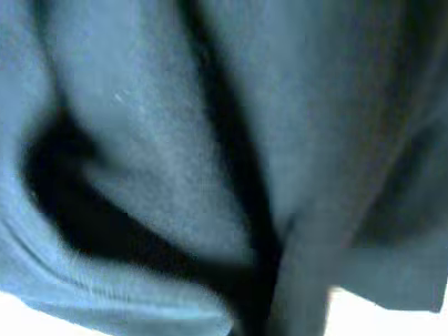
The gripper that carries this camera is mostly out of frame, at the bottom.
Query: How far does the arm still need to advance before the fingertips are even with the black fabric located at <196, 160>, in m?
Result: ~0.048 m
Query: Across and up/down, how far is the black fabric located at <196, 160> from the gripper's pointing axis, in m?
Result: left 0.024 m / up 0.031 m
